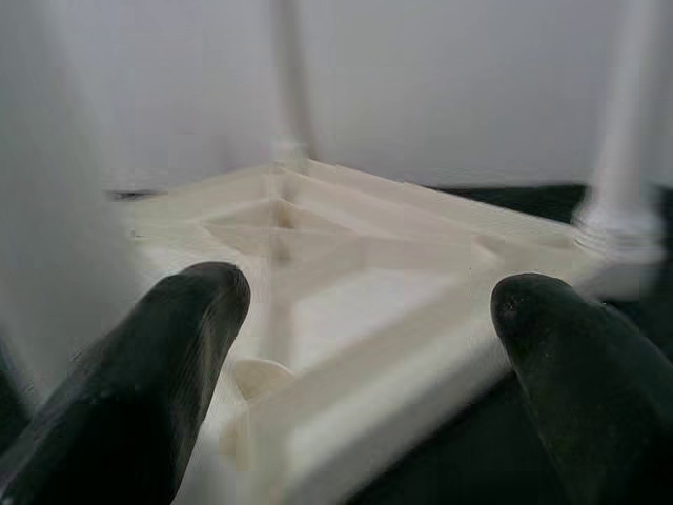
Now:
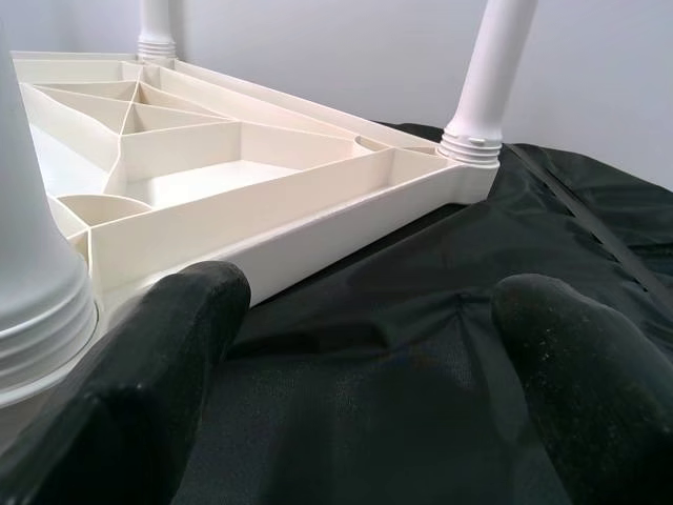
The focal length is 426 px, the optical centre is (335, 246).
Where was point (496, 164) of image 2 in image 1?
[652, 252]
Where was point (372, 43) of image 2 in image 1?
[492, 111]
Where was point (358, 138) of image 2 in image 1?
[482, 238]
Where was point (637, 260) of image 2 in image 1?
out of view
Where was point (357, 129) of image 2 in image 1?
[481, 222]
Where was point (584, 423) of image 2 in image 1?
on the gripper
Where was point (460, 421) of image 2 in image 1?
out of view
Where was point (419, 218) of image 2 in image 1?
hidden
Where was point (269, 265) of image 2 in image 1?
[394, 430]
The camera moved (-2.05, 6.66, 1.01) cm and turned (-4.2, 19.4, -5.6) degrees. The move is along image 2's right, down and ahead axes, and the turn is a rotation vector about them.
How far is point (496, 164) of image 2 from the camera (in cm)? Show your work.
Match in image 1: (652, 252)
Lens distortion: small
Without the rotation = (652, 252) rotated by (4.2, -19.4, 5.6) degrees = (467, 242)
Shift in y = 242 - 164 = 78 px
Pixels from centre = 242 - 246 = -4 px
Depth = (focal length × move down - pixels from centre × move ahead) / shift = (426 × 6.66 - (-4) × 1.01) / 78 = (2837.16 - (-4.04)) / 78 = 2841.2 / 78 = 36.4 cm
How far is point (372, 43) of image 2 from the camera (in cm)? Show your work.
Match in image 1: (492, 111)
Lens distortion: small
Without the rotation = (492, 111) rotated by (4.2, -19.4, 5.6) degrees = (356, 95)
Shift in y = 95 - 43 = 52 px
Pixels from centre = 95 - 246 = -151 px
Depth = (focal length × move down - pixels from centre × move ahead) / shift = (426 × 6.66 - (-151) × 1.01) / 52 = (2837.16 - (-152.51)) / 52 = 2989.67 / 52 = 57.5 cm
